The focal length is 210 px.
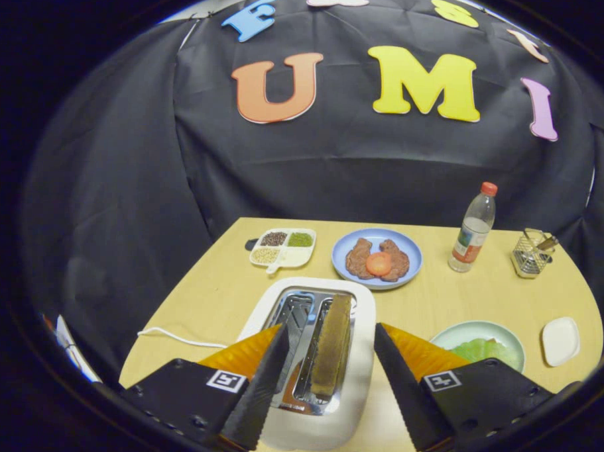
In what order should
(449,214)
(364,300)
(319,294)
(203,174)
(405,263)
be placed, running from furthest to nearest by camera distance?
(203,174), (449,214), (405,263), (319,294), (364,300)

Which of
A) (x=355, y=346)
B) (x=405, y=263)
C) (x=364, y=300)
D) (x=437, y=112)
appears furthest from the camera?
(x=437, y=112)

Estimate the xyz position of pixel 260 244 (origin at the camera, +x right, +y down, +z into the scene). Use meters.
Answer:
(-0.115, 0.057, 0.576)

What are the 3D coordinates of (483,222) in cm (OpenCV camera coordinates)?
(35.3, -1.2, 30.9)

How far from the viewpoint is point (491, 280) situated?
32.7 centimetres

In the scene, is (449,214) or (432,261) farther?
(449,214)

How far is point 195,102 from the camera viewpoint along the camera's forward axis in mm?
592

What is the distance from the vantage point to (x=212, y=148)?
2.278ft

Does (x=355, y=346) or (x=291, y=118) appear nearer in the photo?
(x=355, y=346)

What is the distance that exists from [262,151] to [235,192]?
224mm

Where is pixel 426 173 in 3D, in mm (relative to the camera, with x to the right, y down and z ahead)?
(405, -207, 602)

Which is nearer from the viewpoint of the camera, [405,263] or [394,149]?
[405,263]

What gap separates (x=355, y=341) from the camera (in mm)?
151

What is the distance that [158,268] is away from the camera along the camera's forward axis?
0.69 meters

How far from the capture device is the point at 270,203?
80.9 centimetres

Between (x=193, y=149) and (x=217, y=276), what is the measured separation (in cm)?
56.8

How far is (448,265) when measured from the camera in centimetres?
41.4

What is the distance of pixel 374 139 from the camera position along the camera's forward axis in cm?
60.7

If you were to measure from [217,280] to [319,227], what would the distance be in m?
0.35

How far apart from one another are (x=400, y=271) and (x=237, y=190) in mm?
669

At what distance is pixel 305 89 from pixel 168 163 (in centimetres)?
56.9

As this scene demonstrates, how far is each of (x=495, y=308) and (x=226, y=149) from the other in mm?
948

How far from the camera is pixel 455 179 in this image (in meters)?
0.57
